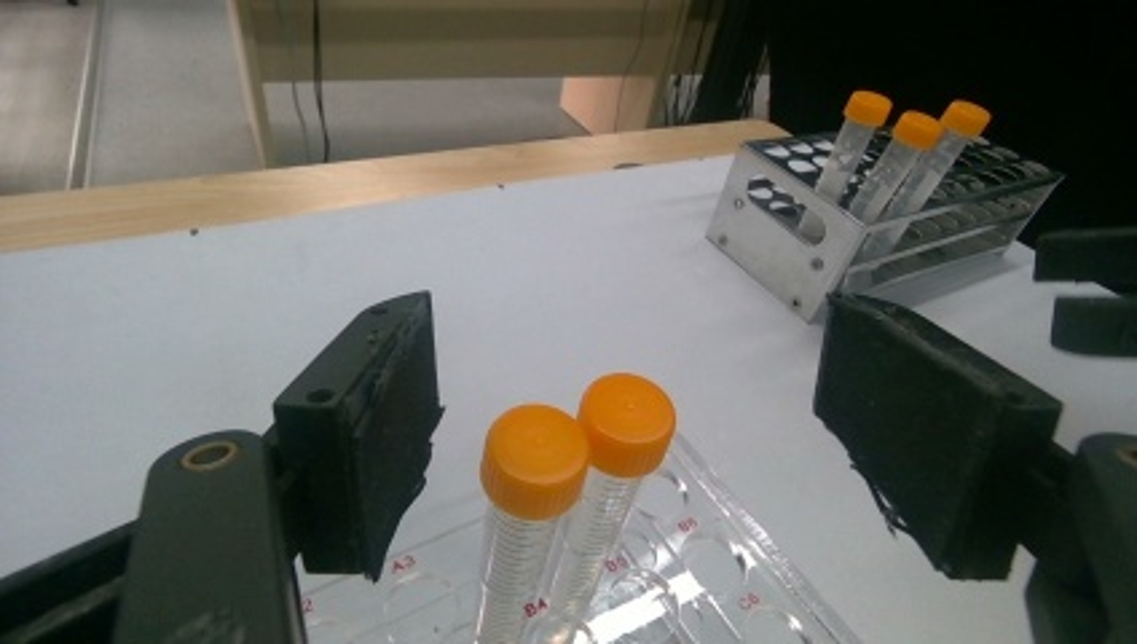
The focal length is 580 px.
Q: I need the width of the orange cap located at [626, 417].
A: 1.9 centimeters.
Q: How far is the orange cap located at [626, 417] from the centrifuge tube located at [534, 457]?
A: 2.2 centimeters.
